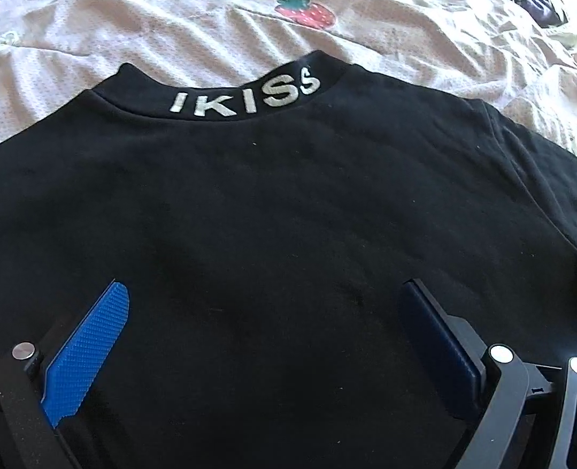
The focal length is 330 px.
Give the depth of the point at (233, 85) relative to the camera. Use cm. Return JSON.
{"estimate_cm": 20.2}
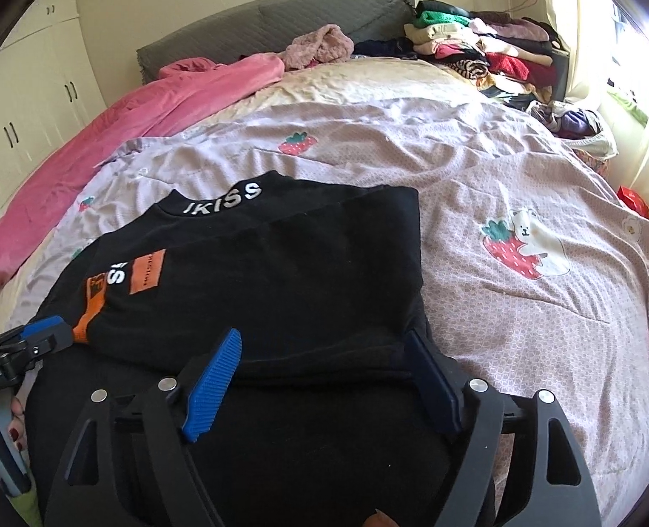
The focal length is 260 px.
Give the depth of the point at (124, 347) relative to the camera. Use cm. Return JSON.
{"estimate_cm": 15.5}
